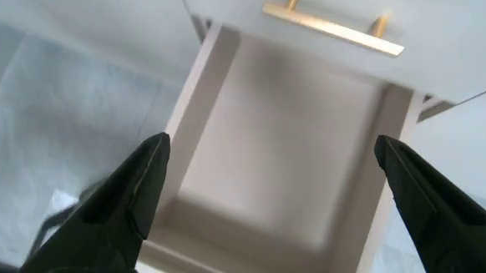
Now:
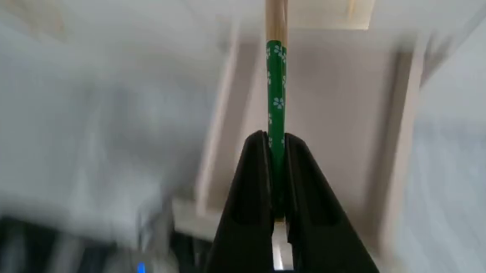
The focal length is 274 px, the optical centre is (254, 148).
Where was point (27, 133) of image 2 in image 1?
out of view
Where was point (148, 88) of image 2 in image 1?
[87, 68]
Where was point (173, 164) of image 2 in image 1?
[102, 164]
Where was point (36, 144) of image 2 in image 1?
out of view
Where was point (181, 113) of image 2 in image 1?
[124, 106]
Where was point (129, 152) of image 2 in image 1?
[46, 140]
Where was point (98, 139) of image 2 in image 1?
[5, 116]
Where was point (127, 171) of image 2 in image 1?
[39, 163]
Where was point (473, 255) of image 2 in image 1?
out of view
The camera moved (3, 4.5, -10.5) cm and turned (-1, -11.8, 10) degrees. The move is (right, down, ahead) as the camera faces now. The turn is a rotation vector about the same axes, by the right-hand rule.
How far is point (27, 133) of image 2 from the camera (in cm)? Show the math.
Match in image 1: out of view, so can't triangulate
Depth by eye ~ 99.8 cm
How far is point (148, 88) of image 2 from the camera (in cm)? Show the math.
Match in image 1: (87, 68)
Lens distortion: small
With the camera's turn undone = (87, 68) rotated by (1, 11.8, -10) degrees = (146, 94)
Shift in y = 94 - 88 = 6 px, too small to triangulate
Depth by eye ~ 116.2 cm
